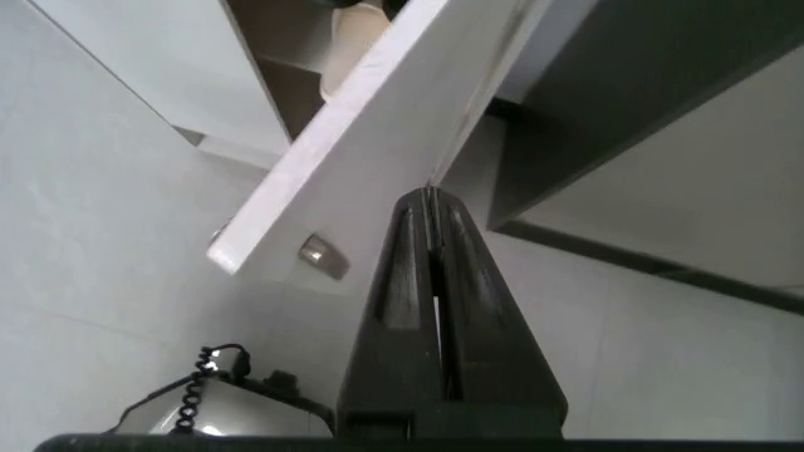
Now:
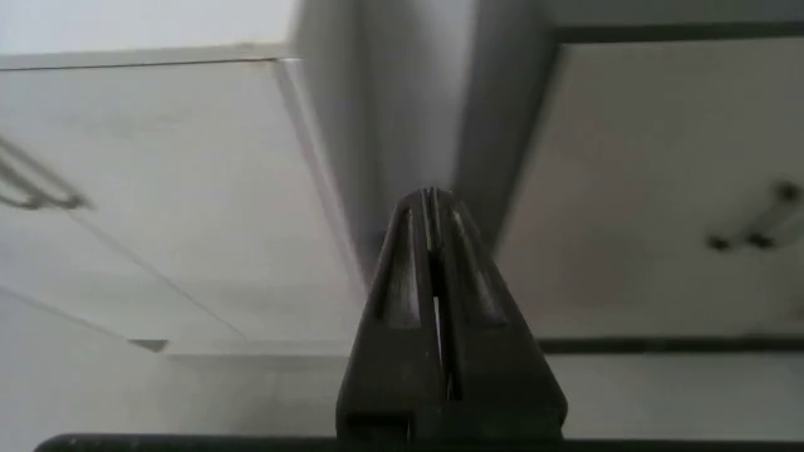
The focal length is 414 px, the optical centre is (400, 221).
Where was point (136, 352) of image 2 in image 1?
[177, 141]
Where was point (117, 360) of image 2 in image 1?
[152, 144]
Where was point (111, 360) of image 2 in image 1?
[145, 142]
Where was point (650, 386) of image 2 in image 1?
[649, 305]
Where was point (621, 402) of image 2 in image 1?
[619, 311]
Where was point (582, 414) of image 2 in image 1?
[582, 312]
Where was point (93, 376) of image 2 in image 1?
[127, 152]
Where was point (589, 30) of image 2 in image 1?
out of view
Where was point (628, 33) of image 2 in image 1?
out of view
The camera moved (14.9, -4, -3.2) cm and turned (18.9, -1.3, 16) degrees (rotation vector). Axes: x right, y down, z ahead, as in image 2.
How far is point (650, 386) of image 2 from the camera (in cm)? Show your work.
Same point in image 1: (649, 305)
Lens distortion: small
With the camera's turn undone = (649, 305) rotated by (-18.9, 1.3, -16) degrees = (724, 376)
Shift in x = 724 − 650 = 74 px
Pixels from centre = 724 − 400 = 324 px
Depth = (focal length × move right − pixels from centre × move ahead) ÷ shift = (414 × 14.9 − 324 × (-3.2)) ÷ 74 = (6168.6 − (-1036.8)) ÷ 74 = 7205.4 ÷ 74 = 97.4 cm
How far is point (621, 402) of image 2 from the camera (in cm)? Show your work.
Same point in image 1: (619, 311)
Lens distortion: small
With the camera's turn undone = (619, 311) rotated by (-18.9, 1.3, -16) degrees = (695, 393)
Shift in x = 695 − 621 = 74 px
Pixels from centre = 695 − 400 = 295 px
Depth = (focal length × move right − pixels from centre × move ahead) ÷ shift = (414 × 14.9 − 295 × (-3.2)) ÷ 74 = (6168.6 − (-944)) ÷ 74 = 7112.6 ÷ 74 = 96.1 cm
